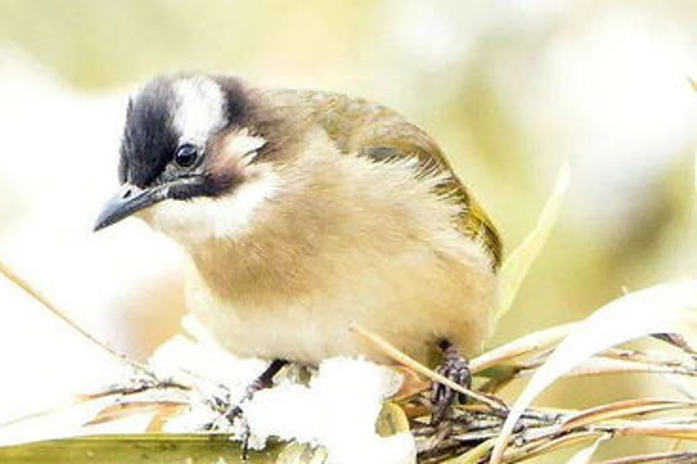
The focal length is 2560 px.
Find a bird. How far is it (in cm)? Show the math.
Position in the image: (311, 222)
Opposite edges: (125, 124), (493, 317)
Size in pixels = √((493 − 125)² + (317 − 124)²) = 416 px
Physical size ≈ 10.3 cm
Distance from the camera = focal length × physical size / size in pixels = 2560 × 10.3 / 416 = 63.4 cm
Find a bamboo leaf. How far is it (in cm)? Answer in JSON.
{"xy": [88, 453], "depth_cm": 47.9}
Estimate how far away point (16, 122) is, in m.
0.88
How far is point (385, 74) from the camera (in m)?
0.88
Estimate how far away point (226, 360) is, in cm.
64.6
